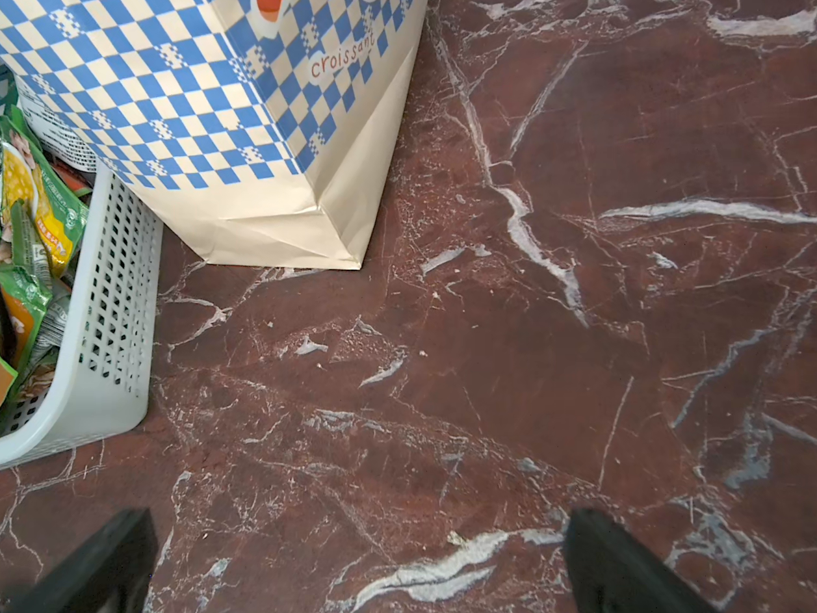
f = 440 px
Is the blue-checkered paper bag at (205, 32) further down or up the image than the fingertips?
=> up
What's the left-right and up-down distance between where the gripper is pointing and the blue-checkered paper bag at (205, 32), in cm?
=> 7 cm to the left and 9 cm up
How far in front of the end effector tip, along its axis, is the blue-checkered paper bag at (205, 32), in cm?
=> 16 cm
